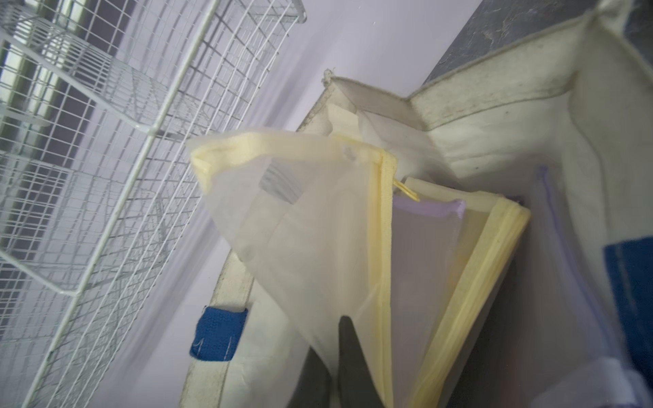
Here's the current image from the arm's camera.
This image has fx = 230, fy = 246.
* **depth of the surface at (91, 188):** 10in.
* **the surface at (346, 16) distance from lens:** 11in.
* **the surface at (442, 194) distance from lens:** 6in.
